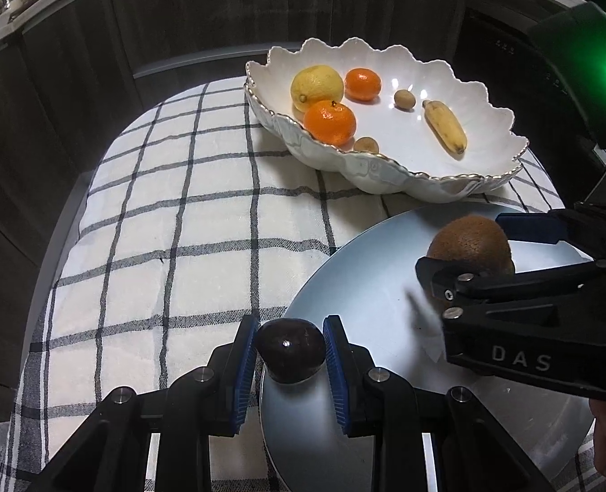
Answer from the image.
1. Could you work out the distance between the spot at pixel (424, 429) and the spot at pixel (158, 254), in cm? No need to be exact. Just the number.
19
2. Tell me how far into the scene the spot at pixel (406, 127) sits, measured from the camera. [cm] No need to be exact. Just the number.
28
3. Find the real distance, not the image one, between the spot at pixel (406, 127) and the spot at pixel (104, 211). [cm] No need to be exact. Just the number.
33
